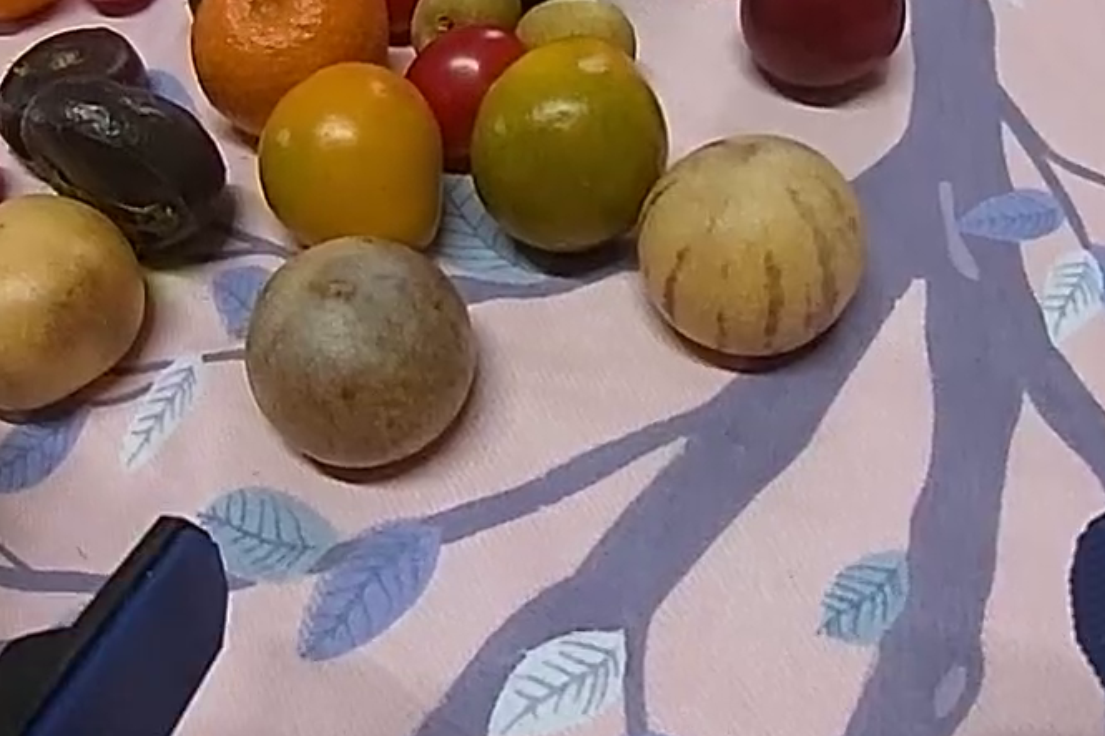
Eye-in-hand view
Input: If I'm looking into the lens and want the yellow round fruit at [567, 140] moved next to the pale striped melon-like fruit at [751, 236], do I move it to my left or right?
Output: left
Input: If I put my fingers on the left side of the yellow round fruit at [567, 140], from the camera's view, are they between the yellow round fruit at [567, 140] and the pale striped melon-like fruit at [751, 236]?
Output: no
